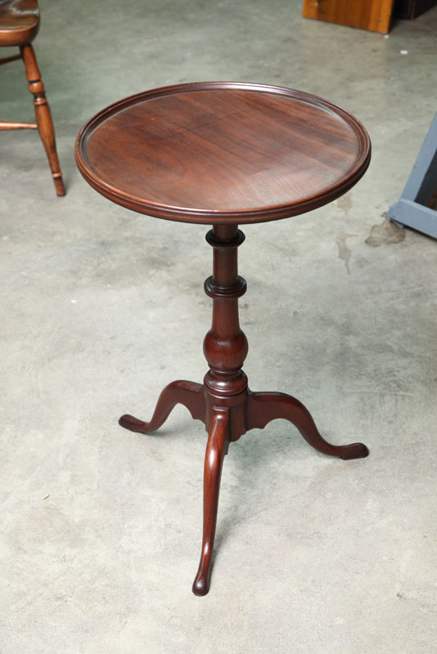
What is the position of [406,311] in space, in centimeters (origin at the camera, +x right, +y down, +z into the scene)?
(58, -5, 216)

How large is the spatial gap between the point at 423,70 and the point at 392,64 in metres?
0.20

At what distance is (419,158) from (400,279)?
0.49 m

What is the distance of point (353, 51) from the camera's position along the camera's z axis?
412 cm

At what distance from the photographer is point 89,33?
14.9 feet

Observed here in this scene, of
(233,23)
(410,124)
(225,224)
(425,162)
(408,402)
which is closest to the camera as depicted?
(225,224)

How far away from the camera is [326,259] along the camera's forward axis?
2430mm

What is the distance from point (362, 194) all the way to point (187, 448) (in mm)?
1482

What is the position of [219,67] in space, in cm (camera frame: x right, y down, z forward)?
(1, -147, 395)

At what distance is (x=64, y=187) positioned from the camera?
9.34 feet

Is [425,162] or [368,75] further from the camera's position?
[368,75]

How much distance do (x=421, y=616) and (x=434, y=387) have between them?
0.69m

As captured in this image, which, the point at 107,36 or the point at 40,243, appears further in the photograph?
the point at 107,36

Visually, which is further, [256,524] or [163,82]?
[163,82]

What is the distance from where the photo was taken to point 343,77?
377 centimetres

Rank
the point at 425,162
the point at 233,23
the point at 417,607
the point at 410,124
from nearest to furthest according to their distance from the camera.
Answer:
the point at 417,607 → the point at 425,162 → the point at 410,124 → the point at 233,23

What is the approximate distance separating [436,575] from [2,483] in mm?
999

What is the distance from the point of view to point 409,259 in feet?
7.89

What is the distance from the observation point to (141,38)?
4438mm

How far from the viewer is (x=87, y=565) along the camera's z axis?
4.84 feet

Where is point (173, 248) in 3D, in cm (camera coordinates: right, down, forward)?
(-16, -29, 252)

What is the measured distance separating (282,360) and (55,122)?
2025 mm

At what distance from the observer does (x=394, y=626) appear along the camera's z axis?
135 centimetres
